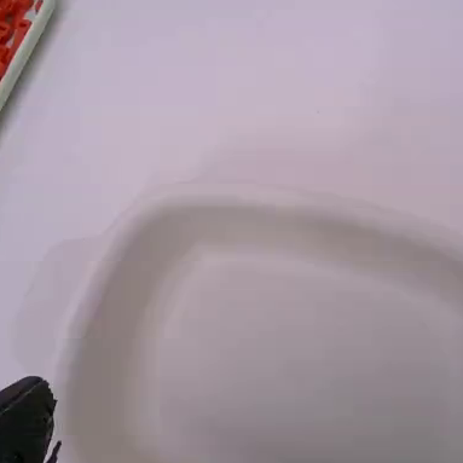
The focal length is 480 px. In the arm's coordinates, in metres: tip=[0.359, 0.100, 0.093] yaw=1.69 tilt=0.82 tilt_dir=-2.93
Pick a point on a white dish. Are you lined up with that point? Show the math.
White dish: at (300, 330)
Going straight down, the gripper lands at: (311, 405)
Error right in the picture ~ -0.004 m
Error up in the picture ~ 0.034 m
Picture right, in the arm's axes = (cos(yaw), sin(yaw)) = (cos(1.69), sin(1.69)) = (-0.119, 0.993)
Picture up, in the arm's axes = (-sin(yaw), cos(yaw)) = (-0.993, -0.119)
Move = error right * picture right + error up * picture up = -0.004 * (-0.119, 0.993) + 0.034 * (-0.993, -0.119) = (-0.033, -0.008) m
Goal = tip + move = (0.359, 0.100) + (-0.033, -0.008) = (0.326, 0.092) m
Length of the move = sqrt((-0.033)**2 + (-0.008)**2) = 0.034 m
Lined up (within 0.02 m)? 0.034 >= 0.02, so no
